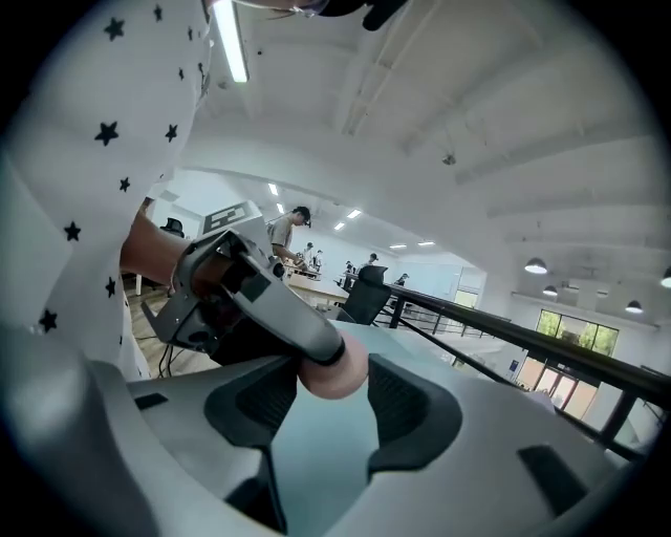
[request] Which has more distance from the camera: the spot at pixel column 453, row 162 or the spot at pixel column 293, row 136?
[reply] the spot at pixel column 293, row 136
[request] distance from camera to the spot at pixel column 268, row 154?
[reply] 7.0 ft
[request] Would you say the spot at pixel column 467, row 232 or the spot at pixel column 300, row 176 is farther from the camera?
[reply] the spot at pixel column 467, row 232
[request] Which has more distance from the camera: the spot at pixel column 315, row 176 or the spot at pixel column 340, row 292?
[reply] the spot at pixel column 315, row 176
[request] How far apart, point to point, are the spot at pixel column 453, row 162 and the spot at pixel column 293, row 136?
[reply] 8.3 ft
